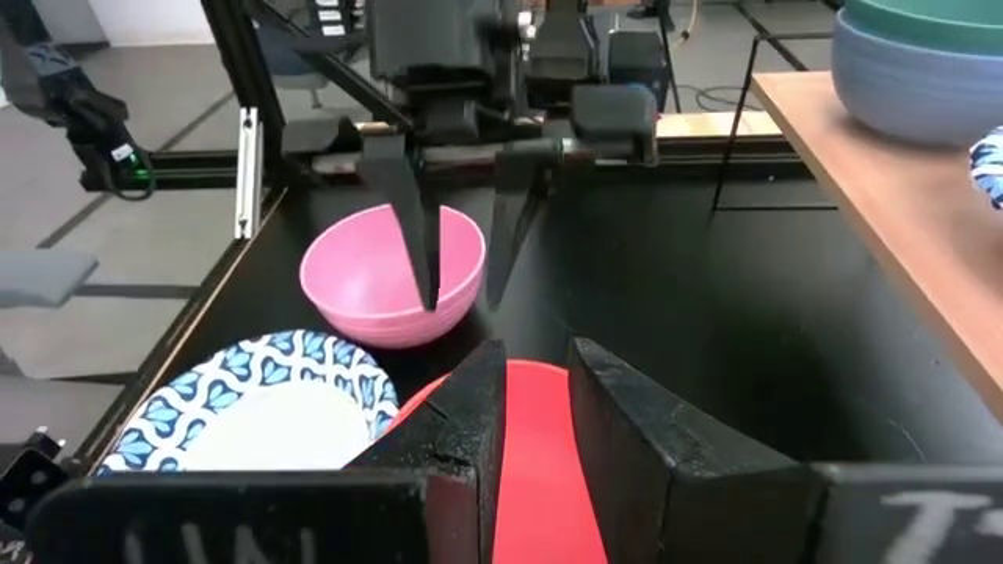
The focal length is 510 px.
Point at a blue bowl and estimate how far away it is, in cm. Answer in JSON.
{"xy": [920, 93], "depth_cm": 31.1}
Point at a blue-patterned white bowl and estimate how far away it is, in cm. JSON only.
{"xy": [284, 357], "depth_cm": 39.1}
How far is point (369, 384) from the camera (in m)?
0.36
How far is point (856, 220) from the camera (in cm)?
30.2
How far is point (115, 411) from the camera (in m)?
0.40
